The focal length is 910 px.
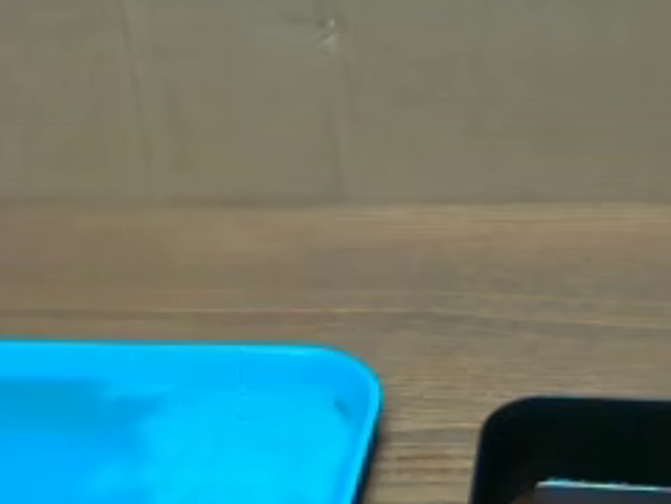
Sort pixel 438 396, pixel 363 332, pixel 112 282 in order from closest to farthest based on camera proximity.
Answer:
pixel 438 396 → pixel 363 332 → pixel 112 282

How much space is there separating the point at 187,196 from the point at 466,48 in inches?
9.60

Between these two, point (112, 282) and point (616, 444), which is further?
point (112, 282)

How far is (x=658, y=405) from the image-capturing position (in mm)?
342

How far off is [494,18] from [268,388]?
0.952 feet

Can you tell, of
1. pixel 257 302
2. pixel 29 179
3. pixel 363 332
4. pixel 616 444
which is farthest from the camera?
pixel 29 179

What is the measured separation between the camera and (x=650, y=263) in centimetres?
53.1

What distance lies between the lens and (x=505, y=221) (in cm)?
60.6

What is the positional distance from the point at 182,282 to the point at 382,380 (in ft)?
0.582

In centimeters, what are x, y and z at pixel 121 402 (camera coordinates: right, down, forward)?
(-10.5, 7.4, 46.3)

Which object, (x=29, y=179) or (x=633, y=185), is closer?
(x=633, y=185)

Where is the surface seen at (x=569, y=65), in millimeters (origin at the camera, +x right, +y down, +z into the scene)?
(155, -123, 583)

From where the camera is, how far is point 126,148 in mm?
699

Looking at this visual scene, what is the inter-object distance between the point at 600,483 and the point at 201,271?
0.309 meters

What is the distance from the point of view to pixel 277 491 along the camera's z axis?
38.8 centimetres

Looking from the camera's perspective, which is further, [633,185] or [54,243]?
[54,243]

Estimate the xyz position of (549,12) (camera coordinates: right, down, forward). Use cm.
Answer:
(14.0, -15.6, 57.3)

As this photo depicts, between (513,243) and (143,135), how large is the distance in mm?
294

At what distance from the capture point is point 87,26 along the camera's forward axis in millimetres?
664

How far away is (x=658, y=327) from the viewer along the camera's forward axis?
467 millimetres

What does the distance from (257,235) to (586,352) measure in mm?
258

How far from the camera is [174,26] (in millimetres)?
646

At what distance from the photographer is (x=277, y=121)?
2.150ft
